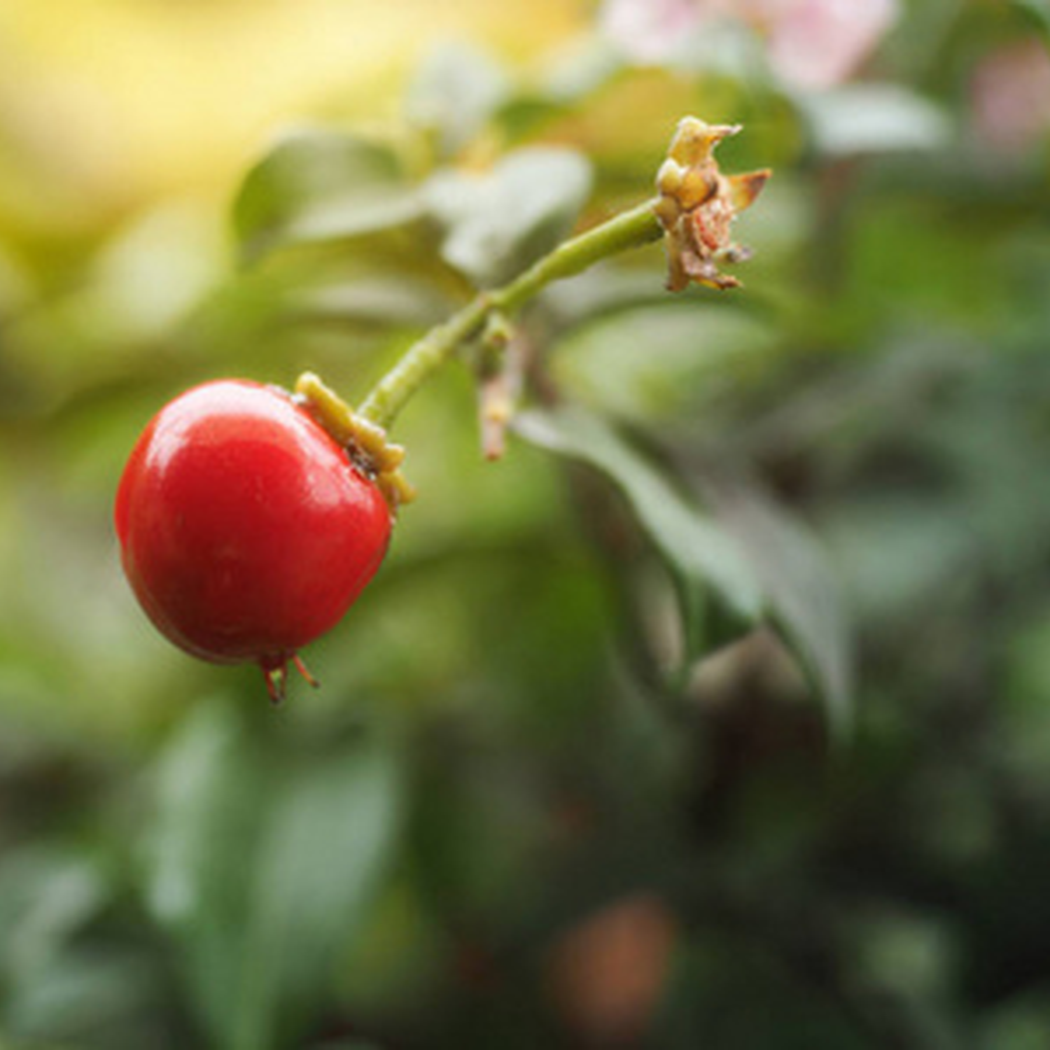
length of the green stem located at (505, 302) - 1.4 cm
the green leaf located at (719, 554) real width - 1.0 cm
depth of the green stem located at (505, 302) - 8.1 cm
